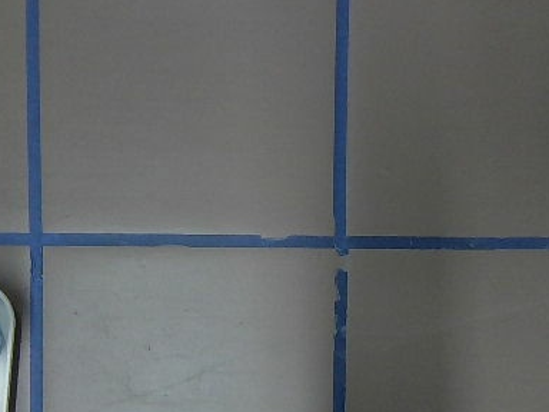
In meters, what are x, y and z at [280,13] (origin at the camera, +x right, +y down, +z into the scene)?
(0.005, -0.149, 0.531)

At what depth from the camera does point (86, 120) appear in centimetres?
52.9

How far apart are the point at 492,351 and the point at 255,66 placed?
0.965 feet

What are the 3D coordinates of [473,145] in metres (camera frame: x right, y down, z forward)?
(0.158, -0.048, 0.527)

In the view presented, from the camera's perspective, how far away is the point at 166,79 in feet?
1.738

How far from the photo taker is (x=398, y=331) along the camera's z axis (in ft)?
1.712

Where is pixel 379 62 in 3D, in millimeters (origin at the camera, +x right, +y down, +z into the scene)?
(82, -112, 529)

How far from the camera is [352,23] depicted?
53.1cm

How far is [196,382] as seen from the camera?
1.710ft

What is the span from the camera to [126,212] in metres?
0.527

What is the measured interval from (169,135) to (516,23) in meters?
0.286

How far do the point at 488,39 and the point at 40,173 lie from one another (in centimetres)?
36.6

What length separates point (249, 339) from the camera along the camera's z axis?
522 millimetres

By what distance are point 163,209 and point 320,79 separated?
16.0cm

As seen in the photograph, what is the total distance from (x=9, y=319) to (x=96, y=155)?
0.477 feet

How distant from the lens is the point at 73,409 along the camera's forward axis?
0.521 meters

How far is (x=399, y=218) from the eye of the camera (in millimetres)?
525

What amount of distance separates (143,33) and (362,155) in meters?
0.195
